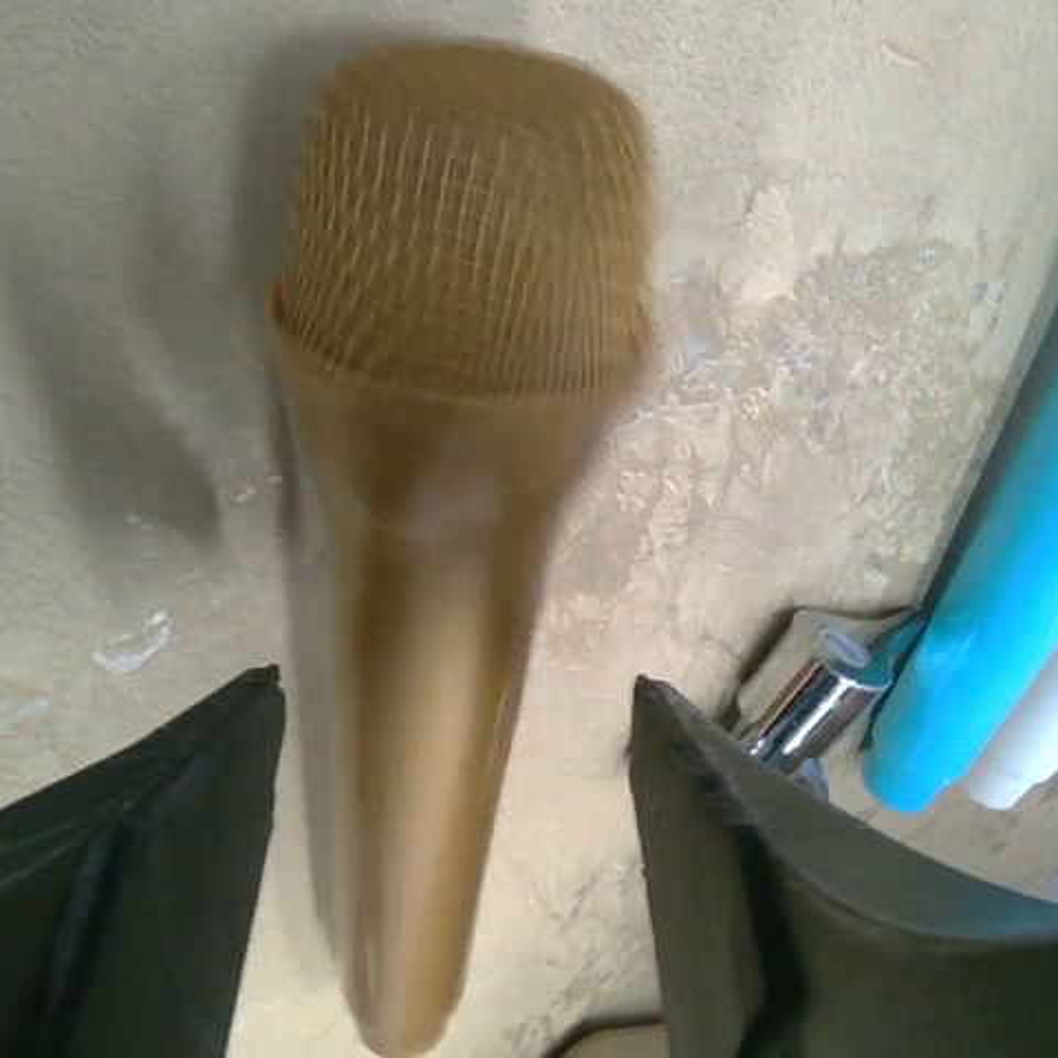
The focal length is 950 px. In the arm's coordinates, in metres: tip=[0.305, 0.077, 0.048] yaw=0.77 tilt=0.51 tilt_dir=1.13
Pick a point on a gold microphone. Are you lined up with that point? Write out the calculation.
Gold microphone: pixel (463, 276)
Where the gripper would land: (447, 676)
Gap right in the image ≈ 0.008 m
Gap up in the image ≈ 0.062 m
Image right, in the arm's axes = (cos(yaw), sin(yaw)) = (cos(0.77), sin(0.77)) = (0.718, 0.696)
Image up, in the arm's axes = (-sin(yaw), cos(yaw)) = (-0.696, 0.718)
Move = gap right × image right + gap up × image up = 0.008 × (0.718, 0.696) + 0.062 × (-0.696, 0.718) = (-0.037, 0.050) m
Goal = tip + move = (0.305, 0.077) + (-0.037, 0.050) = (0.268, 0.127) m
Distance to move = √((-0.037)² + 0.050²) = 0.062 m
Lined up (within 0.02 m)? 0.062 ≥ 0.02, so no
